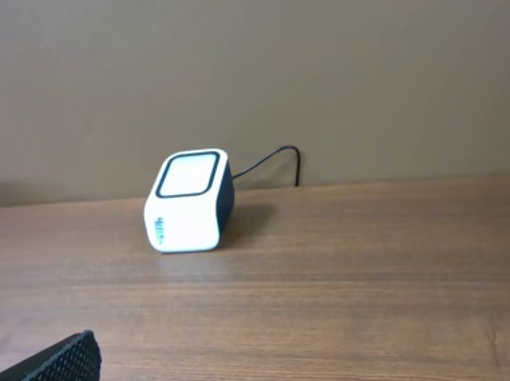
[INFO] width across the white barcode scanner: 4.1 inches.
